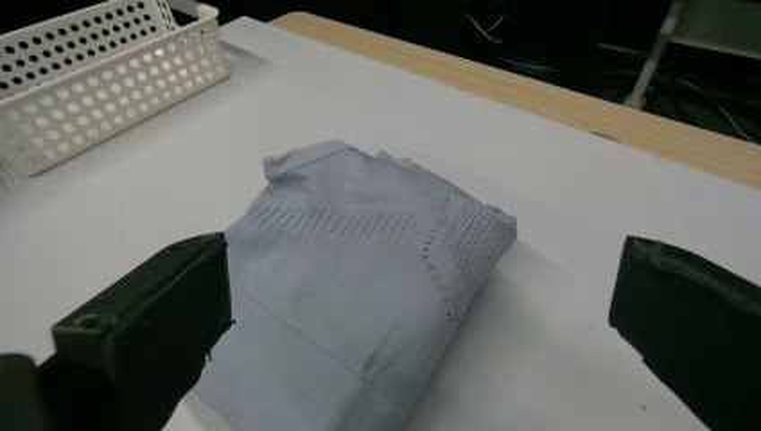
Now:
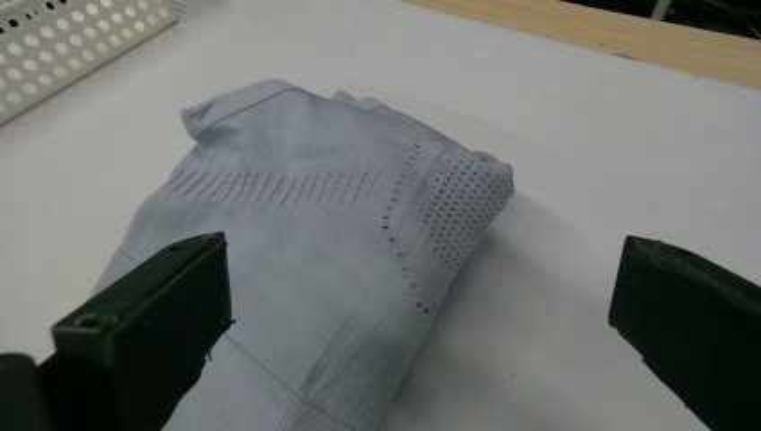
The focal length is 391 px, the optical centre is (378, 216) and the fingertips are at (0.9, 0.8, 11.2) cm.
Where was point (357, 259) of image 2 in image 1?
[403, 279]
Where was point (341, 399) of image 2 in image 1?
[390, 381]
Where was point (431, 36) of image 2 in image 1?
[448, 108]
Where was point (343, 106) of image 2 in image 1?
[390, 165]
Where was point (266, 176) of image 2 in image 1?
[328, 214]
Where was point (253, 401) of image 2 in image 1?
[324, 379]
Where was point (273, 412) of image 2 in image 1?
[341, 386]
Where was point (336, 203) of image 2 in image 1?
[385, 237]
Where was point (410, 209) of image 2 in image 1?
[443, 244]
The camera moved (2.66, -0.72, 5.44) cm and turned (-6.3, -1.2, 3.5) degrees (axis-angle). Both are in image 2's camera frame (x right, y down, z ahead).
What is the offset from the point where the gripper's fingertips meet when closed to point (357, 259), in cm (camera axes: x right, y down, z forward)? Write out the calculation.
Same point in image 1: (403, 279)
Lens distortion: small
With the camera's turn undone = (403, 279) rotated by (6.3, 1.2, -3.5) degrees = (413, 234)
Disparity in x = 413 - 357 = 56 px
Pixels from centre = 413 - 378 = 35 px
Depth = (focal length * move right - pixels from centre * move ahead) / disparity = (391 * 2.66 - 35 * 5.44) / 56 = (1040.06 - 190.4) / 56 = 849.66 / 56 = 15.2 cm
Right of the camera = (x - centre x) * depth / focal length = (357 - 378) * 15.2 / 391 = -0.8 cm
Down from the camera = (y - centre y) * depth / focal length = (259 - 216) * 15.2 / 391 = 1.7 cm
Offset = (right, down, depth) - fingertips = (-0.8, 1.7, 15.2) - (0.9, 0.8, 11.2) = (-1.7, 0.9, 4.0) cm
Between the fingers? no
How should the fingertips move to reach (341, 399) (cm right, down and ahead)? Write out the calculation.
Same point in image 1: (390, 381)
Lens distortion: small
With the camera's turn undone = (390, 381) rotated by (6.3, 1.2, -3.5) degrees = (406, 331)
Disparity in y = 331 - 399 = -68 px
Pixels from centre = 331 - 216 = 115 px
Depth = (focal length * move down - pixels from centre * move ahead) / disparity = (391 * (-0.72) - 115 * 5.44) / (-68) = (-281.52 - 625.6) / (-68) = -907.12 / (-68) = 13.3 cm
Right of the camera = (x - centre x) * depth / focal length = (341 - 378) * 13.3 / 391 = -1.3 cm
Down from the camera = (y - centre y) * depth / focal length = (399 - 216) * 13.3 / 391 = 6.2 cm
Offset = (right, down, depth) - fingertips = (-1.3, 6.2, 13.3) - (0.9, 0.8, 11.2) = (-2.2, 5.4, 2.1) cm
Between the fingers? no
